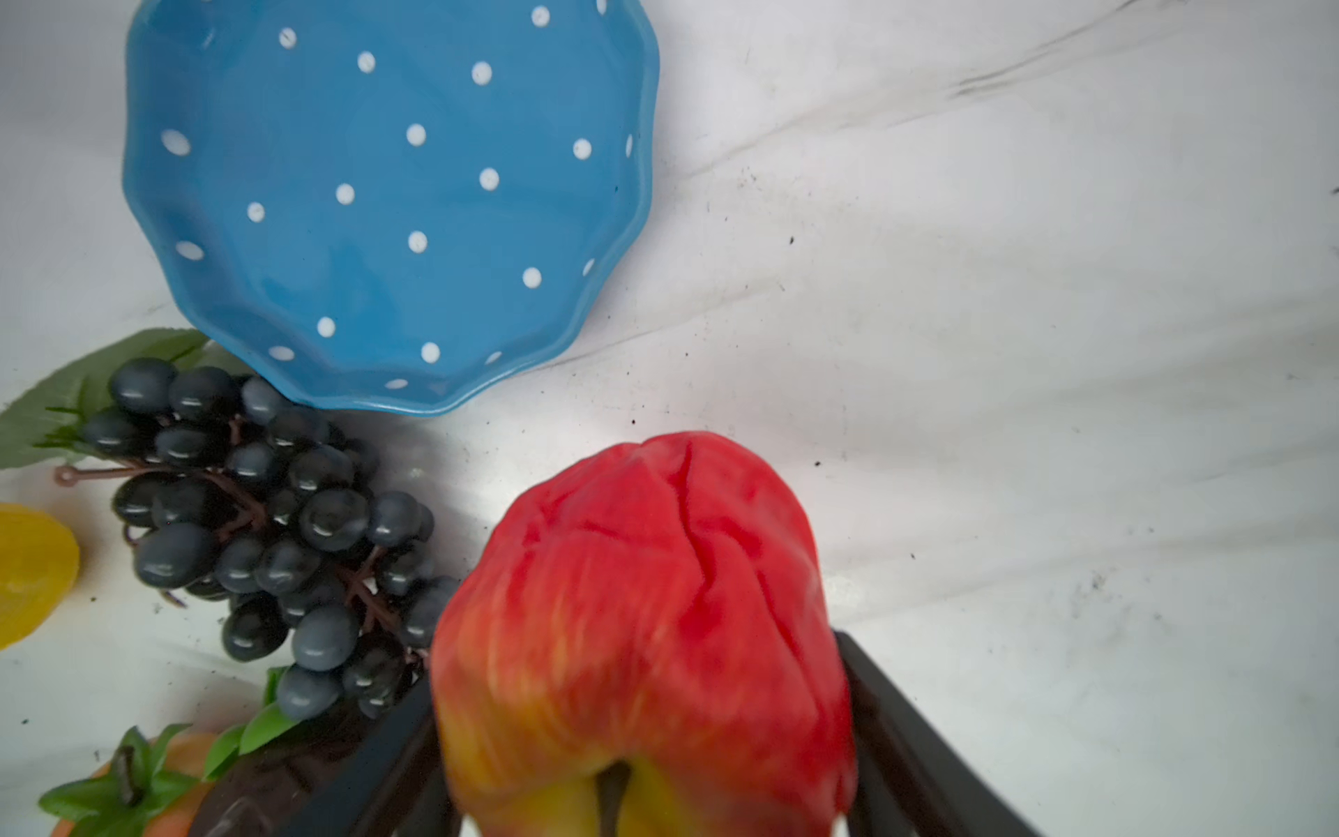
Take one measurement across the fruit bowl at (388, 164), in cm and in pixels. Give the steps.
Real size ≈ 18.8 cm
Opposite edges: (130, 207), (648, 207)
Apparent size = 648 - 130 = 518 px
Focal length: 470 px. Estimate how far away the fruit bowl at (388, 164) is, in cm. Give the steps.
Depth = focal length * real size / apparent size = 470 * 18.8 / 518 = 17.1 cm
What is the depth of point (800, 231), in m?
0.18
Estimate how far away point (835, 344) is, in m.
0.18
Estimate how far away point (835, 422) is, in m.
0.18
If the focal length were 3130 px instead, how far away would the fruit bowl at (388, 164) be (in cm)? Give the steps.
Depth = focal length * real size / apparent size = 3130 * 18.8 / 518 = 113.6 cm
